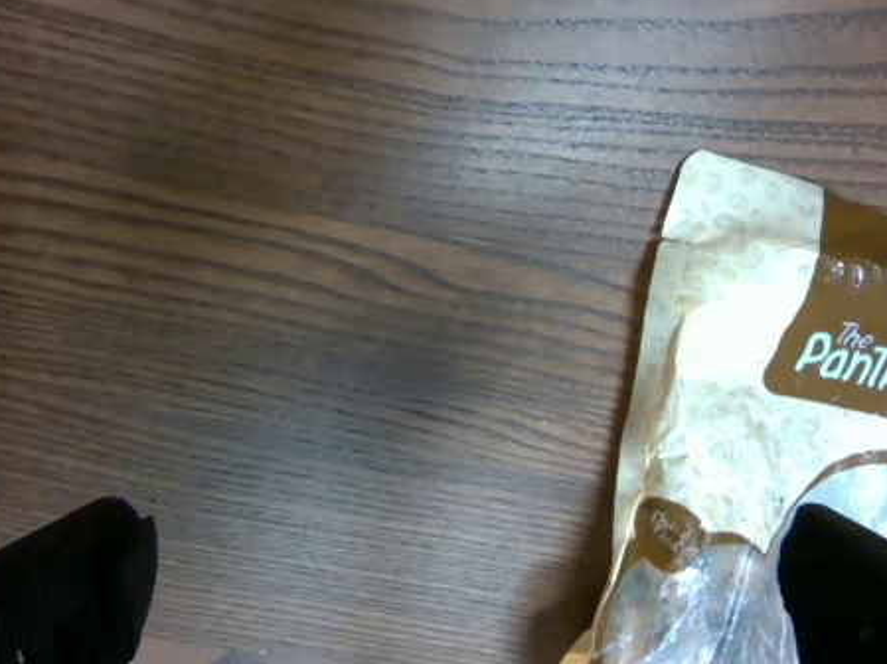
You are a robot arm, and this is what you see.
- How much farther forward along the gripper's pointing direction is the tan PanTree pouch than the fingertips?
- 3.8 inches.
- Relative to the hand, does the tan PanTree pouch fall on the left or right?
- Right.
